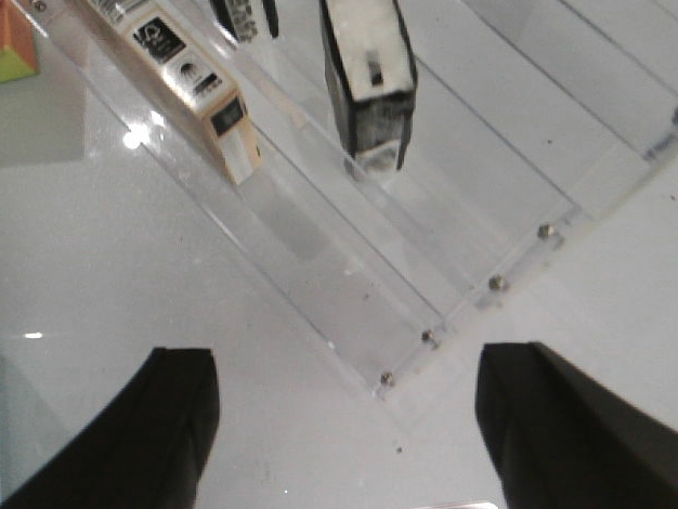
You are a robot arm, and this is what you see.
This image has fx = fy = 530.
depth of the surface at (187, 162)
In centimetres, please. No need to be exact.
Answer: 32 centimetres.
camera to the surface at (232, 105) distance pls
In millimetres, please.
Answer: 245 millimetres.
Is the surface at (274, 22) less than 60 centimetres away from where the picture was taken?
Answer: Yep.
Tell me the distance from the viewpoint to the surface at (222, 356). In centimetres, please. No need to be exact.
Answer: 30 centimetres.
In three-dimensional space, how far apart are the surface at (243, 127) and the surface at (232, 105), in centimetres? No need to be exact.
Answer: 2 centimetres.
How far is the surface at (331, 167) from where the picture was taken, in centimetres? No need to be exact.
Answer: 33 centimetres.
